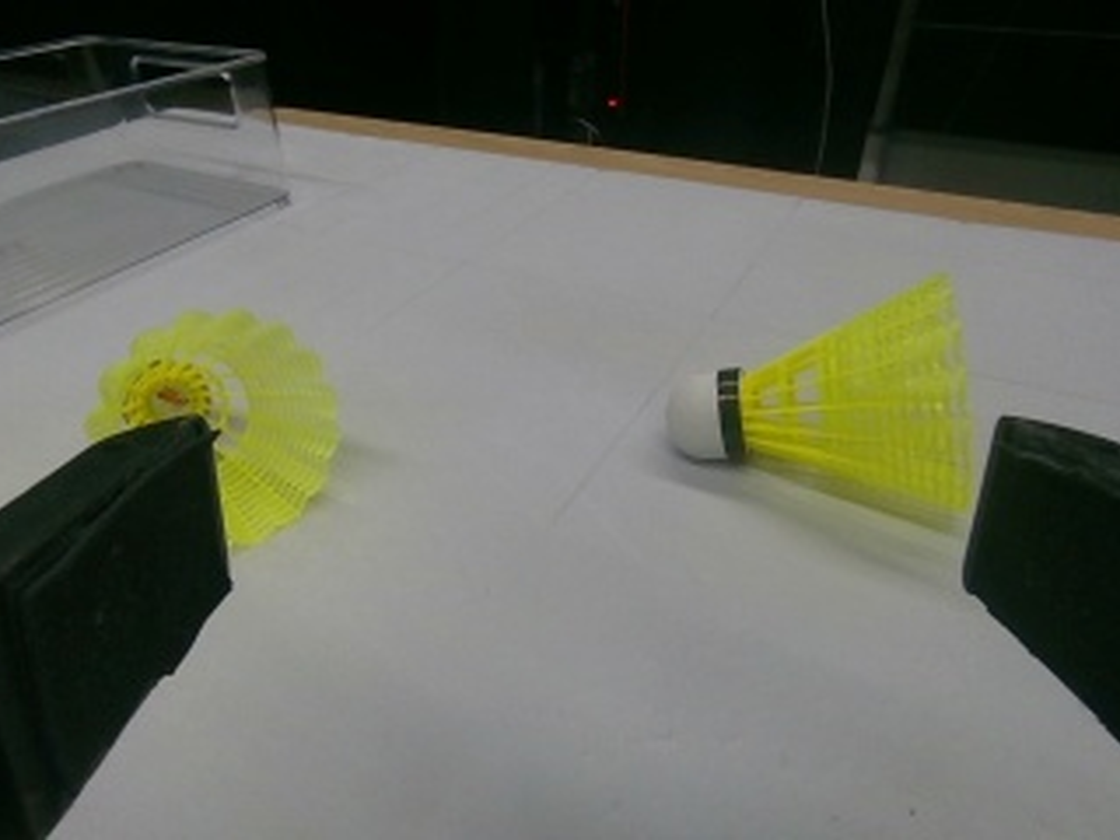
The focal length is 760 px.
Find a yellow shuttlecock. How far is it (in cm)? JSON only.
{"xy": [218, 365], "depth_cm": 20.9}
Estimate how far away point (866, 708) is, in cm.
16.4
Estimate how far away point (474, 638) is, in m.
0.182
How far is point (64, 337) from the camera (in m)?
0.307
